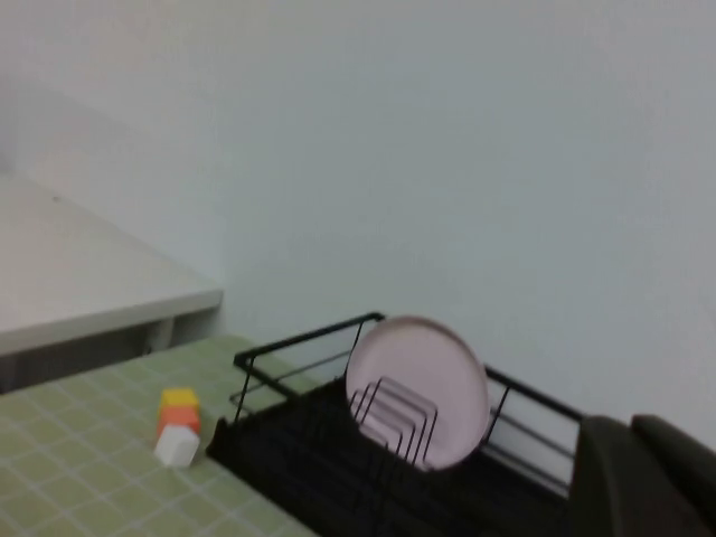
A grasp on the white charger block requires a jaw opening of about 1.6 inches.
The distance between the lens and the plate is 31.8 inches.
